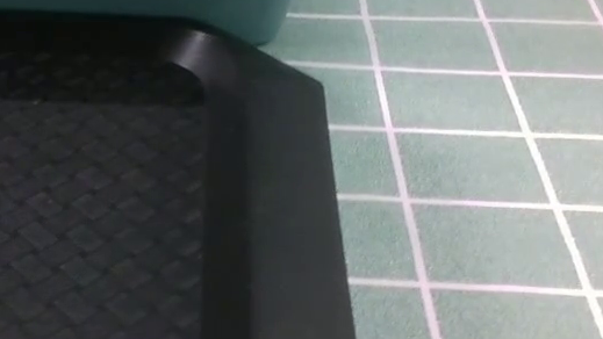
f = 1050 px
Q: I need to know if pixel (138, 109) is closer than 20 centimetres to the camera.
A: no
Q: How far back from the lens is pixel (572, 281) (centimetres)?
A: 34.0
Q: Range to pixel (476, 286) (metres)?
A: 0.333
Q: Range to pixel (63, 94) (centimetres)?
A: 38.1
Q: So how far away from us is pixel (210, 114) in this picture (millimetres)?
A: 378
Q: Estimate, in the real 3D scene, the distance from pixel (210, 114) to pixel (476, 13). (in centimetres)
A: 14.5
